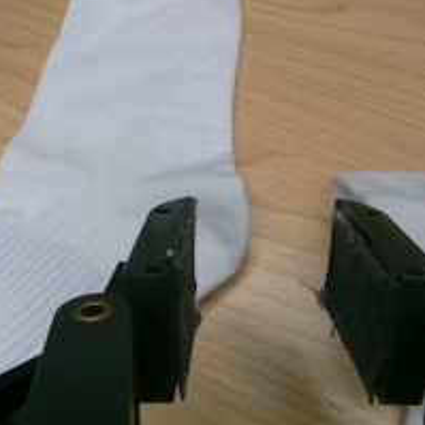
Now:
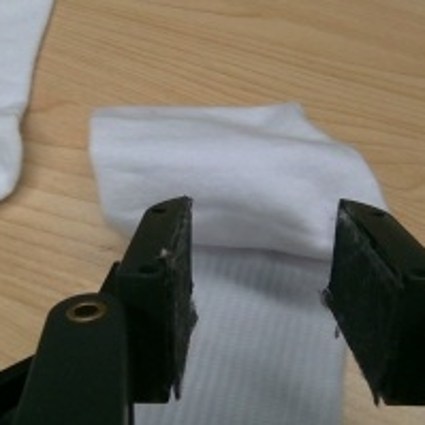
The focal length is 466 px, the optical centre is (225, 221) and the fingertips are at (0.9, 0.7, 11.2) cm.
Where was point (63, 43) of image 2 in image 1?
[260, 80]
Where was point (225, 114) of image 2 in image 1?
out of view
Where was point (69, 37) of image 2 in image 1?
[265, 72]
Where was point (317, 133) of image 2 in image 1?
out of view
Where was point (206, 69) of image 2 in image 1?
out of view
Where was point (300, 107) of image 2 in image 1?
out of view
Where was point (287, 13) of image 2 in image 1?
out of view
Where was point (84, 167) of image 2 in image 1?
[311, 240]
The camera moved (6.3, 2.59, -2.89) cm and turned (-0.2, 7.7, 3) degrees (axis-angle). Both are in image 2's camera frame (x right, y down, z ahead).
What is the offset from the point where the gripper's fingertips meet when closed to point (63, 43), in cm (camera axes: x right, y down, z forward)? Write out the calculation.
Match in image 1: (260, 80)
Lens distortion: small
With the camera's turn undone = (260, 80) rotated by (0.2, -7.7, -3) degrees = (190, 78)
Shift in x = 190 − 63 = 127 px
Pixels from centre = 190 − 225 = -35 px
Depth = (focal length × move right − pixels from centre × move ahead) ÷ shift = (466 × 6.3 − (-35) × (-2.89)) ÷ 127 = (2935.8 − 101.15) ÷ 127 = 2834.65 ÷ 127 = 22.3 cm
Right of the camera = (x − centre x) × depth ÷ focal length = (63 − 225) × 22.3 ÷ 466 = -7.8 cm
Down from the camera = (y − centre y) × depth ÷ focal length = (43 − 221) × 22.3 ÷ 466 = -8.5 cm
Offset = (right, down, depth) − fingertips = (-7.8, -8.5, 22.3) − (0.9, 0.7, 11.2) = (-8.7, -9.2, 11.1) cm
Between the fingers? no
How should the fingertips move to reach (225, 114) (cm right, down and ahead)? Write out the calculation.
Match in image 1: out of view, so can't triangulate
Depth ≈ 17.8 cm
Right of the camera = (x − centre x) × depth ÷ focal length = (225 − 225) × 17.8 ÷ 466 = 0.0 cm
Down from the camera = (y − centre y) × depth ÷ focal length = (114 − 221) × 17.8 ÷ 466 = -4.1 cm
Offset = (right, down, depth) − fingertips = (0.0, -4.1, 17.8) − (0.9, 0.7, 11.2) = (-0.9, -4.8, 6.6) cm
Between the fingers? no
